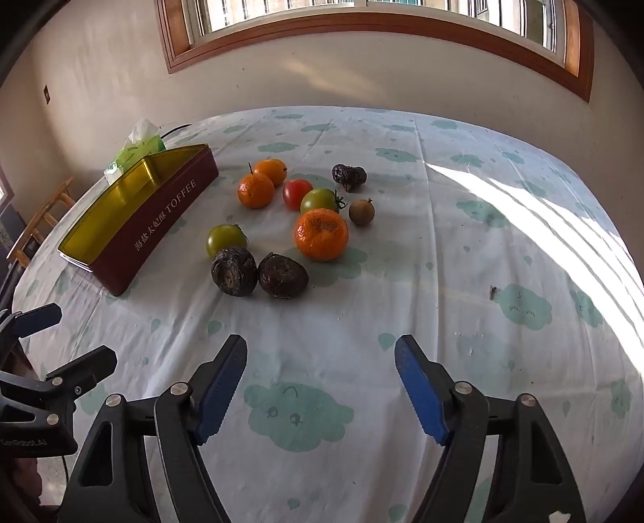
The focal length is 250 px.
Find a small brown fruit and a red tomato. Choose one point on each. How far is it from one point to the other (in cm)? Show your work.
Small brown fruit: pixel (361, 211), depth ≈ 21.5 cm
Red tomato: pixel (296, 189), depth ≈ 23.4 cm
Gap in the image plane ≈ 6.6 cm
Depth gap = 23.4 - 21.5 = 1.9 cm
Straight-line distance = sqrt(gap in the image plane^2 + depth gap^2) = sqrt(6.6^2 + 1.9^2) = 6.9 cm
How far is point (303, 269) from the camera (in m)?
0.184
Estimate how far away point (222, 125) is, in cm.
50.6
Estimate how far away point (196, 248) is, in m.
0.231
